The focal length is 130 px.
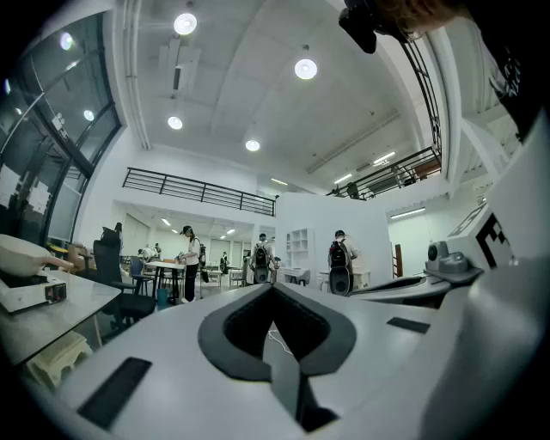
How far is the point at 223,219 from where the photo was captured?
4.39 meters

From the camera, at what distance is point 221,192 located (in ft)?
14.87

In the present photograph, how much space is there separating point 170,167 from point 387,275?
6.79 metres

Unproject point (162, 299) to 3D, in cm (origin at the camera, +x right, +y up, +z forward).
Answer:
(-188.2, -137.0, 161.9)

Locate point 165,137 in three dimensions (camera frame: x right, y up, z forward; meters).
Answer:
(-4.151, 3.190, 3.671)

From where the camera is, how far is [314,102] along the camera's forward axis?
11.241ft

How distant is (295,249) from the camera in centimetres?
364.1

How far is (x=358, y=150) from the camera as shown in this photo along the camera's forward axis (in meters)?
5.01

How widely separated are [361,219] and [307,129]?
411.1 centimetres

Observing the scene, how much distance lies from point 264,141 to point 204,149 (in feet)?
8.30

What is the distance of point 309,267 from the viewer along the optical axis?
303.0 centimetres

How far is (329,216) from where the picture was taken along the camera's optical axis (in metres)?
3.20

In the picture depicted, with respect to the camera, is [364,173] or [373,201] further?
[364,173]

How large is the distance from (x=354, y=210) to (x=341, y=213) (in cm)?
32.7

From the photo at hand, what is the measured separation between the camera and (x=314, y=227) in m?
3.44

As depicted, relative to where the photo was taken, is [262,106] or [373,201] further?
[262,106]
